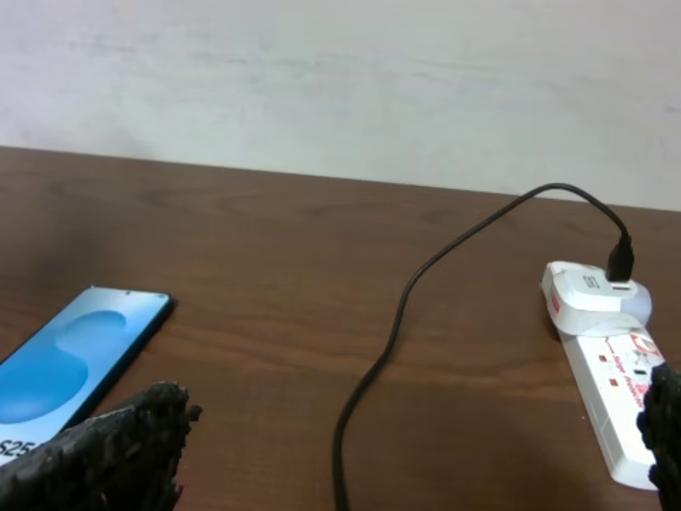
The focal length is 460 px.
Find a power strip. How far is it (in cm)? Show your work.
Position in the image: (599, 310)
Opposite edges: (578, 385), (660, 354)
Apparent size = sqrt((660 - 578)^2 + (385 - 354)^2) = 88 px
Real size: about 6.0 cm
Depth = focal length * real size / apparent size = 460 * 6.0 / 88 = 31.4 cm
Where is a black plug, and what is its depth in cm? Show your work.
Position in the image: (622, 257)
Opposite edges: (618, 281), (625, 233)
Apparent size = sqrt((625 - 618)^2 + (281 - 233)^2) = 49 px
Real size: about 4.0 cm
Depth = focal length * real size / apparent size = 460 * 4.0 / 49 = 37.6 cm
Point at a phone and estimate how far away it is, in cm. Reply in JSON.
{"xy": [41, 391], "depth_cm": 27.9}
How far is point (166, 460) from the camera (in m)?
0.088
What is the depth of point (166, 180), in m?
0.581
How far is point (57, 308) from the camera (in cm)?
35.9
